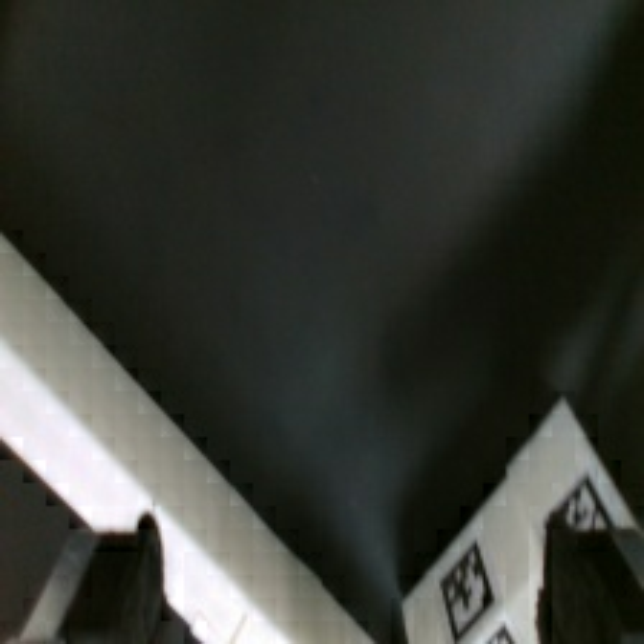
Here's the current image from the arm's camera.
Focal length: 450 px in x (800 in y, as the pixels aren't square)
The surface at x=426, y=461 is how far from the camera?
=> 8.0in
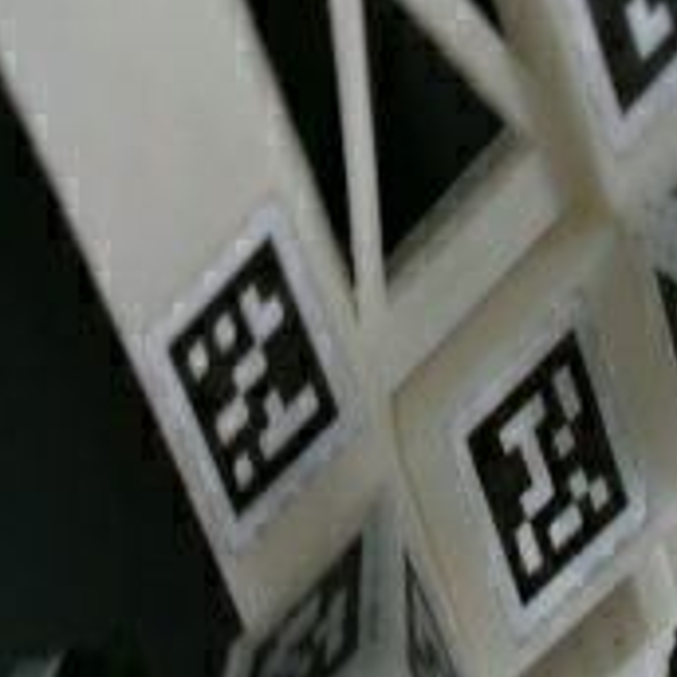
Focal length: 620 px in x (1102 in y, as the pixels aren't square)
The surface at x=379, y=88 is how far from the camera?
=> 7.3in
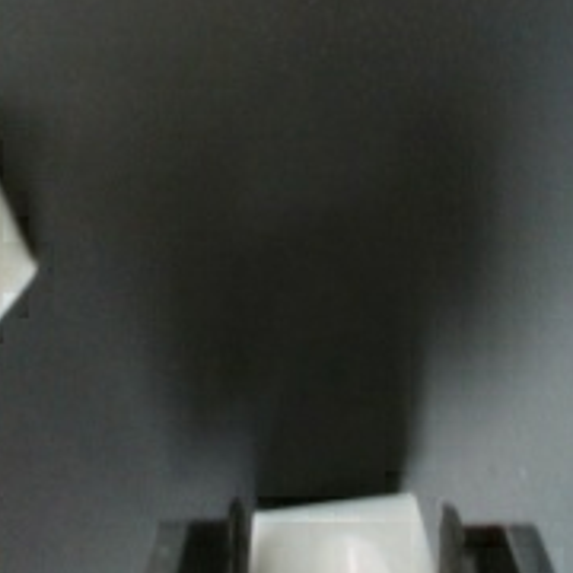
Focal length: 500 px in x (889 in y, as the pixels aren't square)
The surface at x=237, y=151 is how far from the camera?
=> 3.5in
